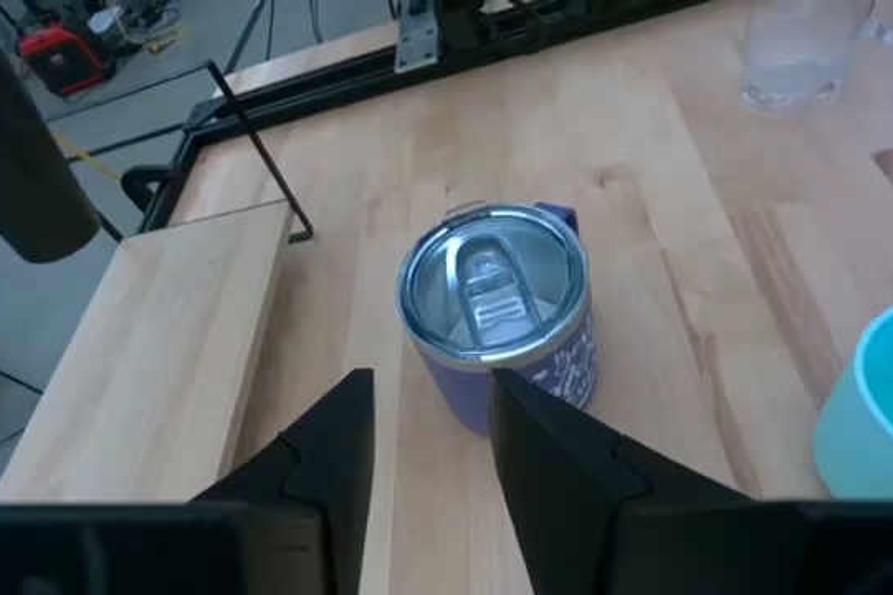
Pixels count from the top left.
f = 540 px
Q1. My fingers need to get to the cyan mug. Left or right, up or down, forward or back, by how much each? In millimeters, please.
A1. 172 mm to the right, 55 mm down, 78 mm forward

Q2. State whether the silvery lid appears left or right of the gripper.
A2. right

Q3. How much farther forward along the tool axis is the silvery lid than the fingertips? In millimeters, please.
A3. about 171 mm

